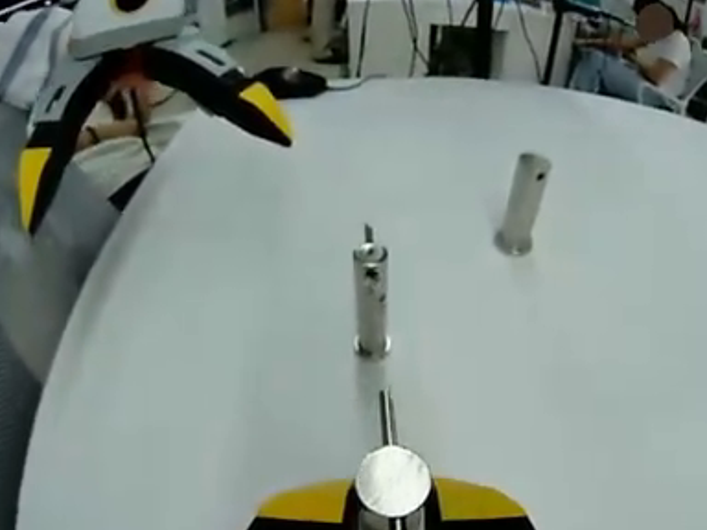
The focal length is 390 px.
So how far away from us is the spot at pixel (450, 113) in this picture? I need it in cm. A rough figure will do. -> 40 cm
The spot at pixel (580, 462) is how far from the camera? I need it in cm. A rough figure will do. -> 14 cm
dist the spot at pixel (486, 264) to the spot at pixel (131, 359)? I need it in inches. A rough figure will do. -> 9 in
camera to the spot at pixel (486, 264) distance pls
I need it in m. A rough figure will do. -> 0.23 m
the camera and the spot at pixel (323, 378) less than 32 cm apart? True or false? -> true
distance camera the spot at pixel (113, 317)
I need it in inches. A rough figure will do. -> 8 in
